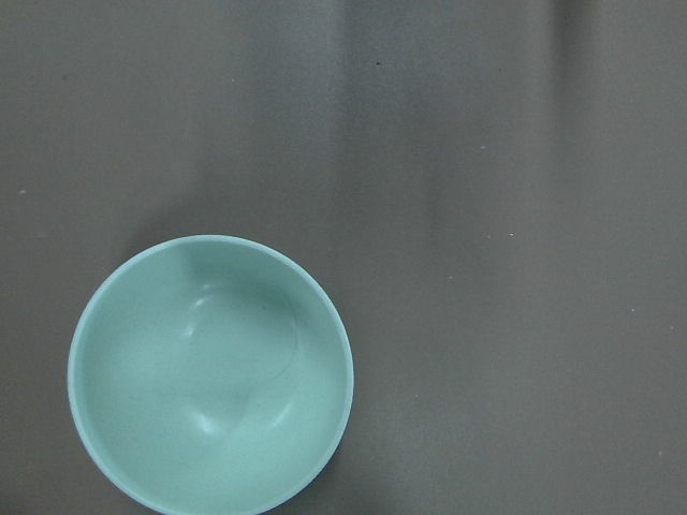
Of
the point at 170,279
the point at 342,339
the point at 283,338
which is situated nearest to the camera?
the point at 342,339

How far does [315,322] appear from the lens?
25.9cm

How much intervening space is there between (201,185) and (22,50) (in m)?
0.133

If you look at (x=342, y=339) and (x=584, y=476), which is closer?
(x=342, y=339)

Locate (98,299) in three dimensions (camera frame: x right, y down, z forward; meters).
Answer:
(-0.116, 0.021, 0.233)

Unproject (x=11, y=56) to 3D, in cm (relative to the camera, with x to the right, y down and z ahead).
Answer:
(-19.7, -11.8, 29.1)

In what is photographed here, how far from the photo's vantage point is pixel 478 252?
288mm

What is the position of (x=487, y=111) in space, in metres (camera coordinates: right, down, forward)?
(0.083, -0.084, 0.288)

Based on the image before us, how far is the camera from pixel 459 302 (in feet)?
0.944

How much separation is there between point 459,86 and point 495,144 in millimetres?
40

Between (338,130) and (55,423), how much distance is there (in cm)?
23.8

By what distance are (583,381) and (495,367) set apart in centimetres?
5.1

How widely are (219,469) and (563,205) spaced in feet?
0.789

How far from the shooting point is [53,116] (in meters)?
0.291

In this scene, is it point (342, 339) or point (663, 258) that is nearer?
point (342, 339)

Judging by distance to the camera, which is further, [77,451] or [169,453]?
[77,451]

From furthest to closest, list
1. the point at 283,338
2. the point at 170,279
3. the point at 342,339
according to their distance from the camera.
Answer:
the point at 283,338, the point at 170,279, the point at 342,339

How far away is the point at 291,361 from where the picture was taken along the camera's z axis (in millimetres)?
284

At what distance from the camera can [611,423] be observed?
28.6 cm

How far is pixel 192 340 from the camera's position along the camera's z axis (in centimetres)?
28.4

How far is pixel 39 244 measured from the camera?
29.0 centimetres

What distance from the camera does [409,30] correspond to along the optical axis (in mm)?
289

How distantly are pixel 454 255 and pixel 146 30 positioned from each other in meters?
0.224
